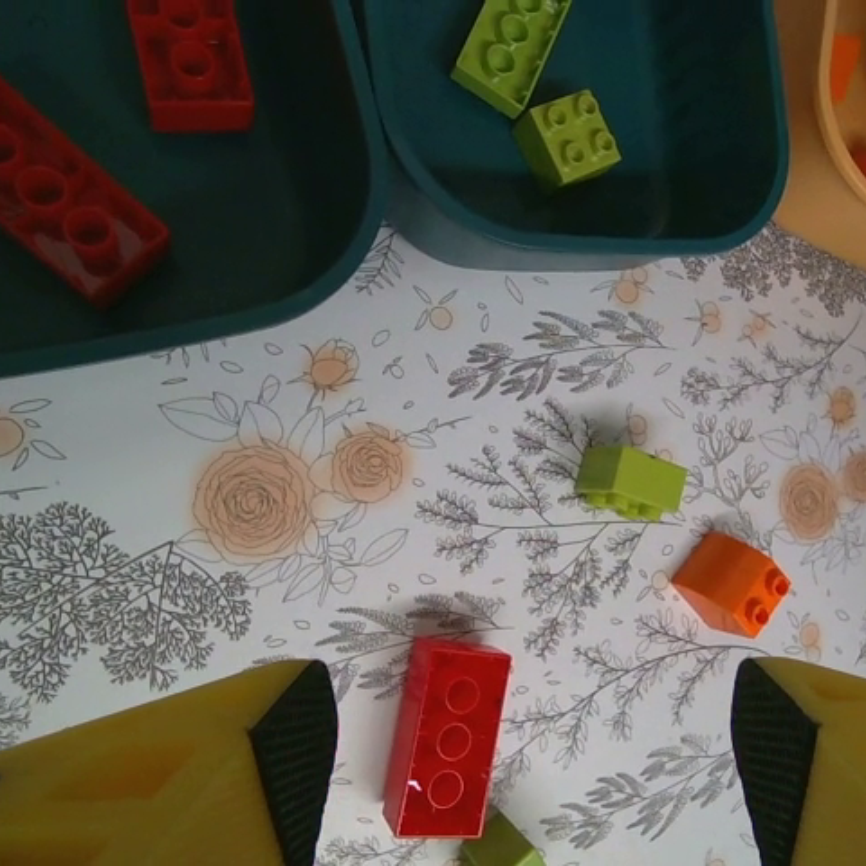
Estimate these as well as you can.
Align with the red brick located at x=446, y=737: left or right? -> left
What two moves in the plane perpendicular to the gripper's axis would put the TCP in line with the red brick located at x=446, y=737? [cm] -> 2.8cm to the left, 12.9cm down
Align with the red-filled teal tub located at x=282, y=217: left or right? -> left
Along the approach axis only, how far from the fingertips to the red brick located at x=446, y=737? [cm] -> approximately 10.4cm
